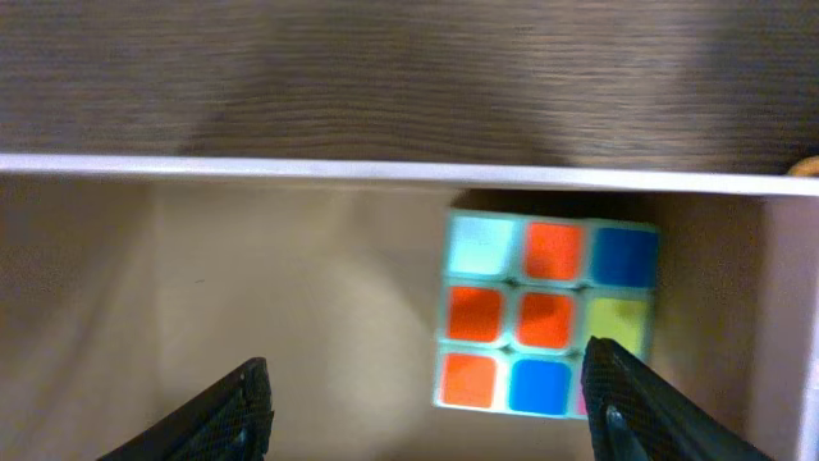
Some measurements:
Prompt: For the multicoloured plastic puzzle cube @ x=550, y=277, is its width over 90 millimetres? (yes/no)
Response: no

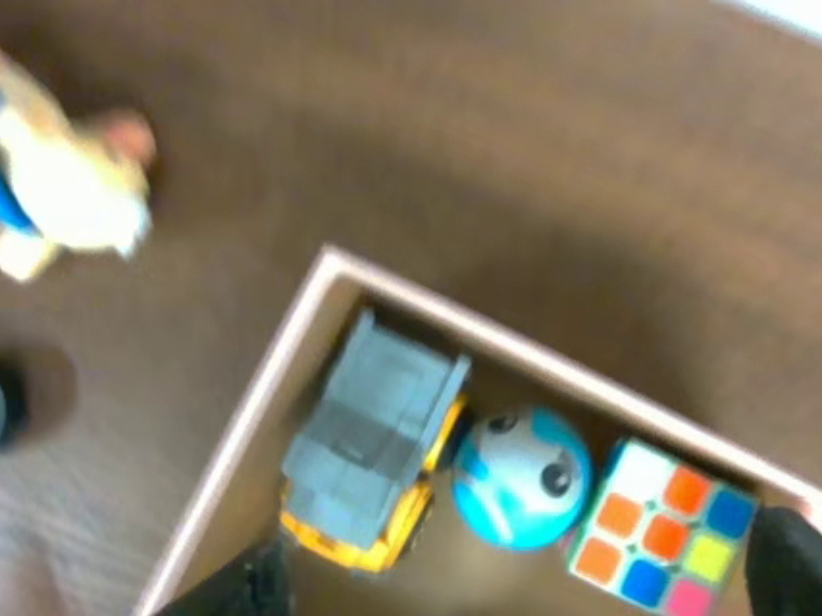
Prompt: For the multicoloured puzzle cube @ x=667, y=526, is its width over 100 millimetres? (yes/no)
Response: no

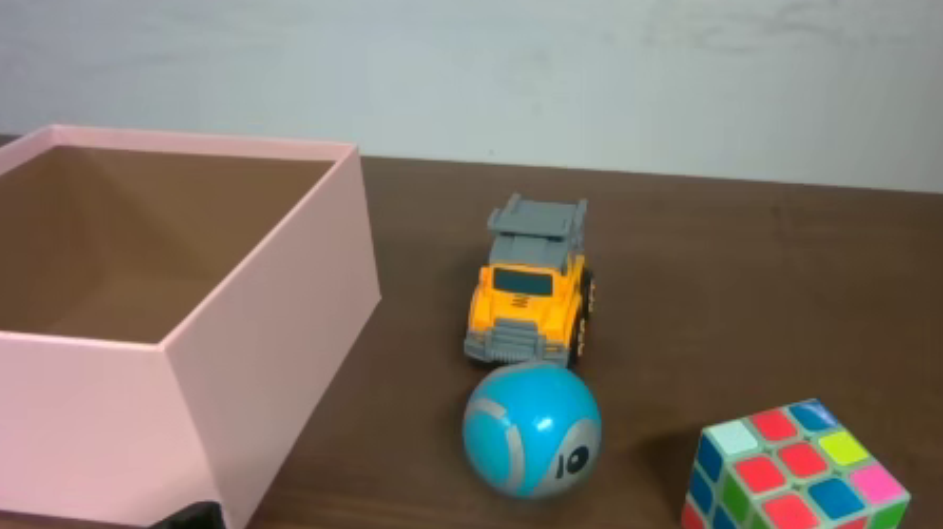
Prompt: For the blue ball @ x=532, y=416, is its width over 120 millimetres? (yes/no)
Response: no

